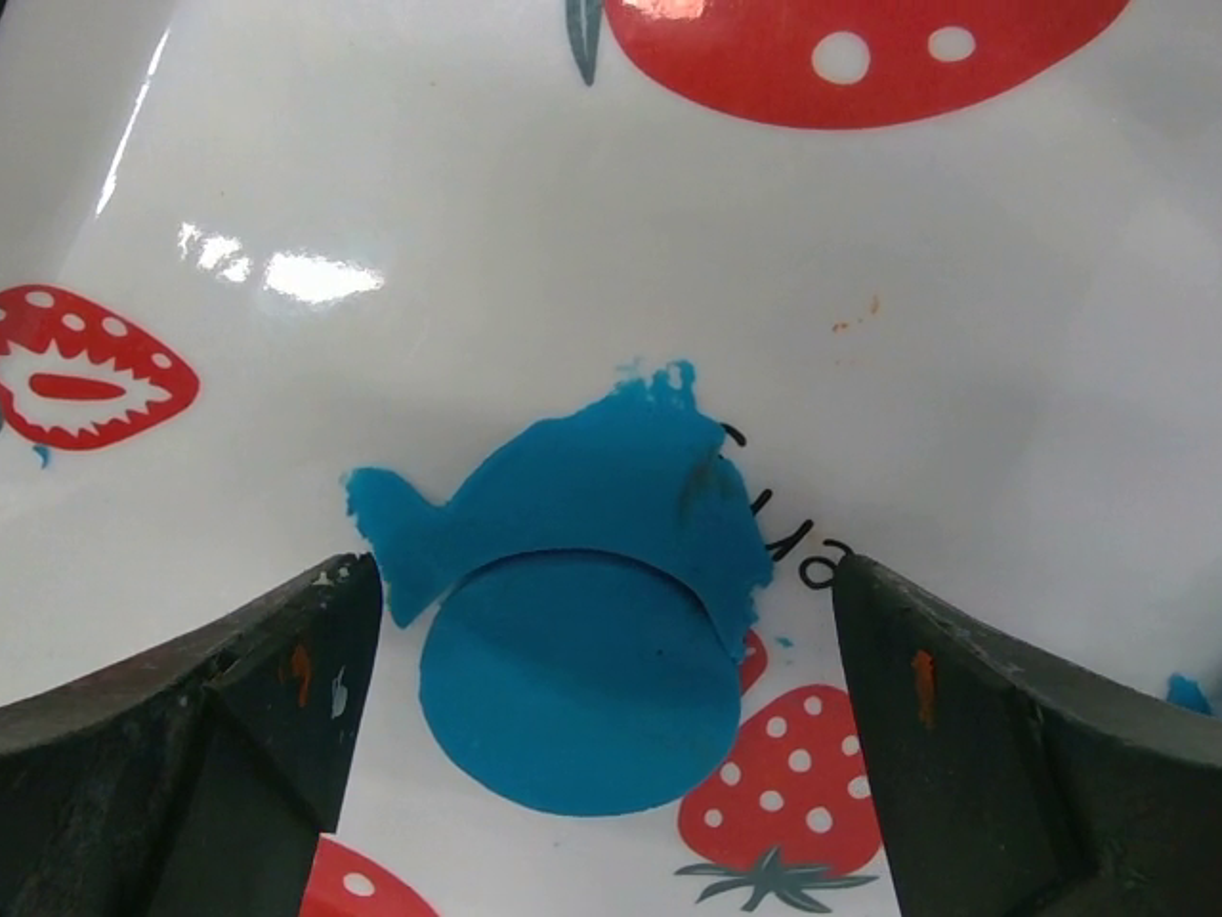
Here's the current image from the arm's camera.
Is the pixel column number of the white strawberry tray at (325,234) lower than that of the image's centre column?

yes

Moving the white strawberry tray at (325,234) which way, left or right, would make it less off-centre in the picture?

right

